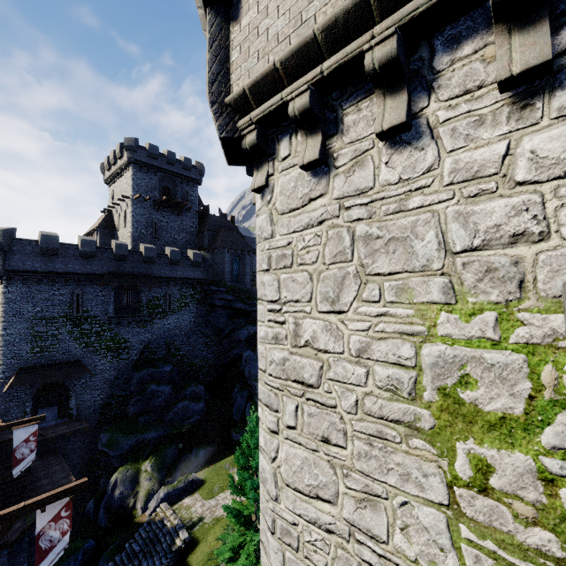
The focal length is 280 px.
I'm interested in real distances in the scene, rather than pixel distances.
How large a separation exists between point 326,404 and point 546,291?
2.35m

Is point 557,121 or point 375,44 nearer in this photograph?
point 557,121

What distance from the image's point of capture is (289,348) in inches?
149

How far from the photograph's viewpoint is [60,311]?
27.0 m

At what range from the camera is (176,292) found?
35.6 metres

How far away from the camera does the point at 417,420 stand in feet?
8.75

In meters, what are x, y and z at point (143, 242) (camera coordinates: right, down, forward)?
(-18.87, -5.45, 38.34)

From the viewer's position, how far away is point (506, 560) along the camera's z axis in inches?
86.7

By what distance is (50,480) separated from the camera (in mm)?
21484

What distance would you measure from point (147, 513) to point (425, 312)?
1021 inches

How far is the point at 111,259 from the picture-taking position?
98.6 ft

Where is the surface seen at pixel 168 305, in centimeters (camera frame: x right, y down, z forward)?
(-1399, 275, 3456)

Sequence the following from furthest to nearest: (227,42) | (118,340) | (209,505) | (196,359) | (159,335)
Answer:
1. (196,359)
2. (159,335)
3. (118,340)
4. (209,505)
5. (227,42)

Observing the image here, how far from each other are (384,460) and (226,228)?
148ft

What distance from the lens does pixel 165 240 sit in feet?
133

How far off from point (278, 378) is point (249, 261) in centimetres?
4101

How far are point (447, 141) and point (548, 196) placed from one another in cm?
92

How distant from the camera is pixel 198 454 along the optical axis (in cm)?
2725

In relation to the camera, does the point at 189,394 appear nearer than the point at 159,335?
Yes

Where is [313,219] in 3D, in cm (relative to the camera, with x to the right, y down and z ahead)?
(38, -80, 357)

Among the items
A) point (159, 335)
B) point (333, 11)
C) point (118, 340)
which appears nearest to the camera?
point (333, 11)

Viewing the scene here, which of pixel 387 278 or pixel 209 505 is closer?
pixel 387 278

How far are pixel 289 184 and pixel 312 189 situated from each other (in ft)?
1.39
